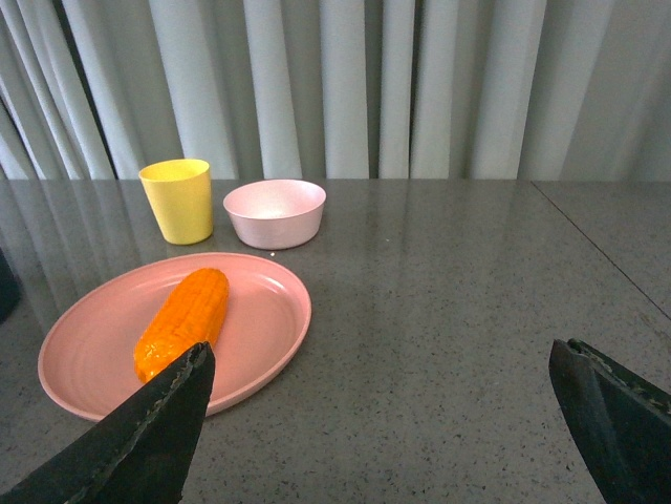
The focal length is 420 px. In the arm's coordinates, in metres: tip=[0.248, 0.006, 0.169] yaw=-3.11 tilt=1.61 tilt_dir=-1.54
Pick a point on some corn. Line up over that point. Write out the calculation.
Corn: at (184, 319)
Spot straight below the gripper: below the image
Error right in the image ≈ -0.120 m
Error up in the image ≈ 0.163 m
Image right, in the arm's axes = (cos(yaw), sin(yaw)) = (cos(-3.11), sin(-3.11)) = (-1.000, -0.032)
Image up, in the arm's axes = (-sin(yaw), cos(yaw)) = (0.032, -1.000)
Move = error right · image right + error up · image up = -0.120 · (-1.000, -0.032) + 0.163 · (0.032, -1.000) = (0.125, -0.159) m
Goal = tip + move = (0.248, 0.006) + (0.125, -0.159) = (0.373, -0.153) m
Distance to move = √(0.125² + (-0.159)²) = 0.202 m
Already lined up (within 0.02 m)? 0.202 ≥ 0.02, so no
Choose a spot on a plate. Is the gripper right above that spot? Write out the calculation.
Plate: at (262, 326)
Spot straight below the gripper: below the image
Error right in the image ≈ -0.076 m
Error up in the image ≈ 0.210 m
Image right, in the arm's axes = (cos(yaw), sin(yaw)) = (cos(-3.11), sin(-3.11)) = (-1.000, -0.032)
Image up, in the arm's axes = (-sin(yaw), cos(yaw)) = (0.032, -1.000)
Move = error right · image right + error up · image up = -0.076 · (-1.000, -0.032) + 0.210 · (0.032, -1.000) = (0.083, -0.208) m
Goal = tip + move = (0.248, 0.006) + (0.083, -0.208) = (0.331, -0.202) m
Distance to move = √(0.083² + (-0.208)²) = 0.224 m
Lined up (within 0.02 m)? 0.224 ≥ 0.02, so no
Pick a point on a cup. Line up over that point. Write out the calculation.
Cup: at (177, 201)
Spot straight below the gripper: below the image
Error right in the image ≈ -0.187 m
Error up in the image ≈ 0.357 m
Image right, in the arm's axes = (cos(yaw), sin(yaw)) = (cos(-3.11), sin(-3.11)) = (-1.000, -0.032)
Image up, in the arm's axes = (-sin(yaw), cos(yaw)) = (0.032, -1.000)
Move = error right · image right + error up · image up = -0.187 · (-1.000, -0.032) + 0.357 · (0.032, -1.000) = (0.198, -0.351) m
Goal = tip + move = (0.248, 0.006) + (0.198, -0.351) = (0.446, -0.345) m
Distance to move = √(0.198² + (-0.351)²) = 0.403 m
Already lined up (within 0.02 m)? 0.403 ≥ 0.02, so no
